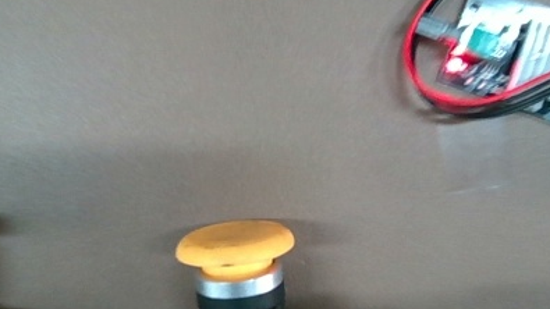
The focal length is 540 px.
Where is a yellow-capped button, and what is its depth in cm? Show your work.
Position in the image: (234, 248)
Opposite edges: (175, 256), (294, 243)
Size in the image = sqrt((294 - 175)^2 + (256 - 243)^2) = 120 px
Physical size: about 3.9 cm
Depth = focal length * physical size / size in the image = 540 * 3.9 / 120 = 17.6 cm
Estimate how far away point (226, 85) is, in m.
0.196
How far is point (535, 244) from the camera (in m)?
0.193
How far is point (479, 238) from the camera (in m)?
0.193
